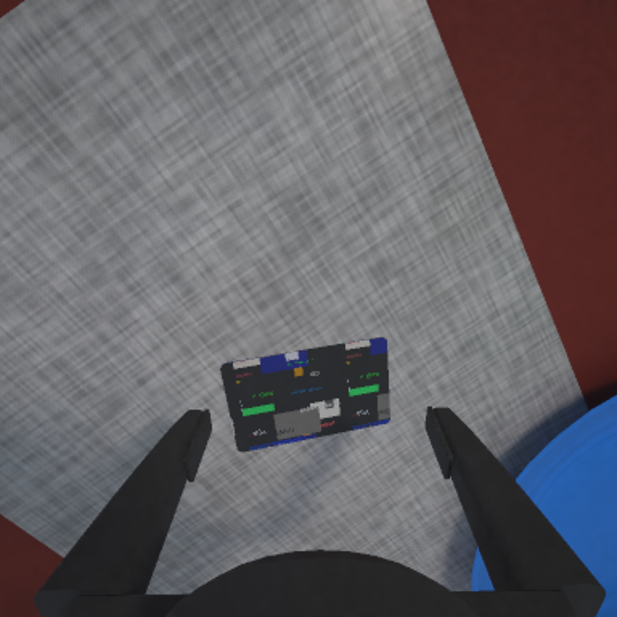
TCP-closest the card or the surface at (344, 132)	The card.
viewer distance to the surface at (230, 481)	21.1 cm.
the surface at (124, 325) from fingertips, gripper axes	Left by 8.8 cm / up by 2.3 cm / forward by 3.6 cm.
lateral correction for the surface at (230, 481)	Left.
